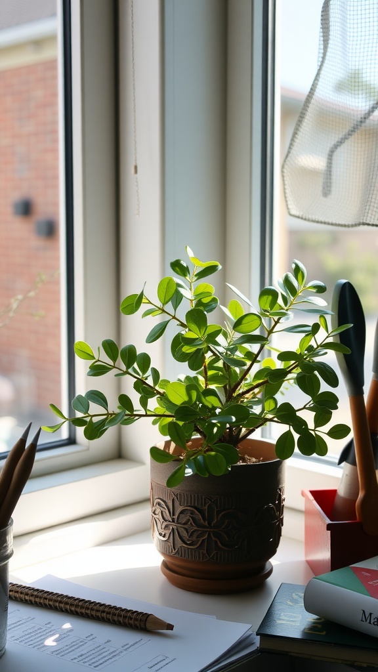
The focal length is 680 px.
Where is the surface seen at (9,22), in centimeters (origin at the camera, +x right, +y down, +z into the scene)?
(-28, -49, 107)

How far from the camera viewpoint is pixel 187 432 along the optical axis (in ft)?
2.50

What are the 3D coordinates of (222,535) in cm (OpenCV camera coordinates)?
(4, 24, 83)

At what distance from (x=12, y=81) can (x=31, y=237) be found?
253 millimetres

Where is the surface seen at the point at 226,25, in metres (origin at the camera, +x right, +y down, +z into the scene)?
(0.06, -0.54, 1.18)

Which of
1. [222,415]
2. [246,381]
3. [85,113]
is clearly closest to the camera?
[222,415]

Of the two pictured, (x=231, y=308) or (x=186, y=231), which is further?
(x=186, y=231)

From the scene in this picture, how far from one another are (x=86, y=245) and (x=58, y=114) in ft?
0.74

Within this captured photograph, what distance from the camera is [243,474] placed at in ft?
2.69

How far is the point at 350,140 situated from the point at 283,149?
29cm

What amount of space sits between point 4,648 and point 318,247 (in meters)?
0.80

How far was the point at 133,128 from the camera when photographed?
1129 millimetres

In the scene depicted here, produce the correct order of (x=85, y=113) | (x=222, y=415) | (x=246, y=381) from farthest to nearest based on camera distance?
(x=85, y=113), (x=246, y=381), (x=222, y=415)

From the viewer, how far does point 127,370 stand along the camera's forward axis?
822 mm

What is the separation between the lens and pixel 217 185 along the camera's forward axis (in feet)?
3.93

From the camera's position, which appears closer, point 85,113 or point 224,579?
point 224,579

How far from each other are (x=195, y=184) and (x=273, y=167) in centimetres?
15

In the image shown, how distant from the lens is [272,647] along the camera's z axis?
0.68 m

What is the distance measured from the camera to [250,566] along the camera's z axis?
85 cm

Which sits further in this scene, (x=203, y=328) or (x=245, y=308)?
(x=245, y=308)

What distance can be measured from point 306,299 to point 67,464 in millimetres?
524

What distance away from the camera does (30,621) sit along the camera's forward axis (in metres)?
0.75

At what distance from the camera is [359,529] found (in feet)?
2.73
